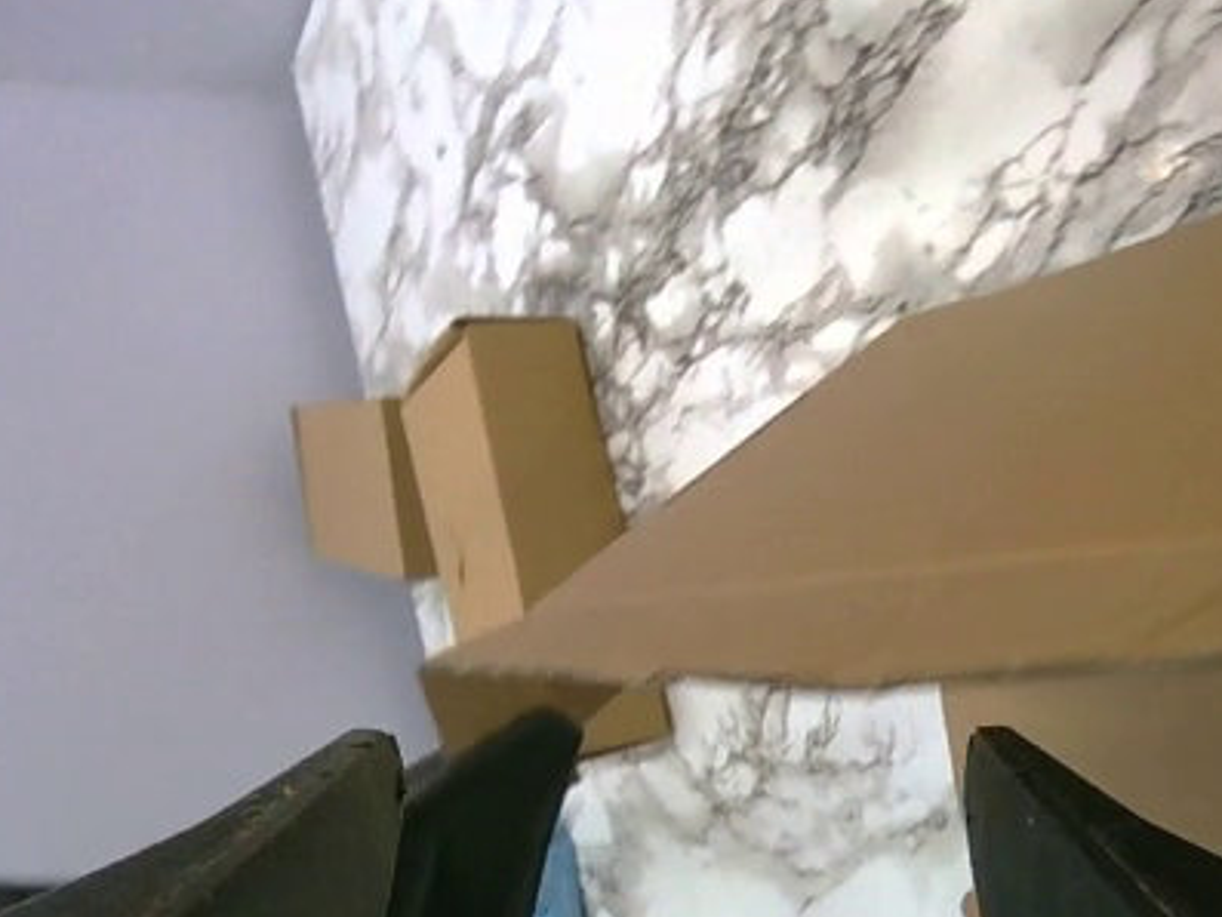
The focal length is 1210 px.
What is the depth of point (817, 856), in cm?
42.5
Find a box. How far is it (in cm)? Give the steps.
Location: (355, 460)
Endpoints: (343, 404), (377, 573)
Span in pixels = √((377 - 343)² + (573 - 404)²) = 172 px
Actual span ≈ 9.1 cm
Distance from the camera = focal length × actual span / span in pixels = 1210 × 9.1 / 172 = 64.0 cm
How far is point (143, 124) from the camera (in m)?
0.777
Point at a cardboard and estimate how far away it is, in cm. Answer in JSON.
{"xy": [512, 466], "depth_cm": 48.1}
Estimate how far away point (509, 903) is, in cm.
25.8
